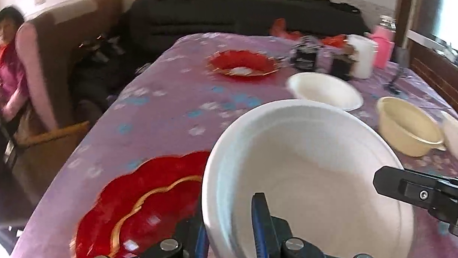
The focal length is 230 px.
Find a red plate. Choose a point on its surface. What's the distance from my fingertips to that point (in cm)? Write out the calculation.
Where the fingertips would meet: pixel (233, 199), depth ≈ 13.1 cm
Red plate: pixel (230, 62), depth ≈ 53.2 cm
Ahead = object depth - fingertip depth = 53.2 - 13.1 = 40.1 cm
Right of the fingertips ≈ -0.6 cm
Down from the fingertips ≈ -21.6 cm
Total distance = √(ahead² + right² + down²) = √(40.1² + (-0.6)² + (-21.6)²) = 45.6 cm
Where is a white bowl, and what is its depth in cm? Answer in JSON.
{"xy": [314, 158], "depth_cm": 15.4}
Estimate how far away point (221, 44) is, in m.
0.675
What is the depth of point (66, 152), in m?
0.663
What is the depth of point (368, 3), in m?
1.484
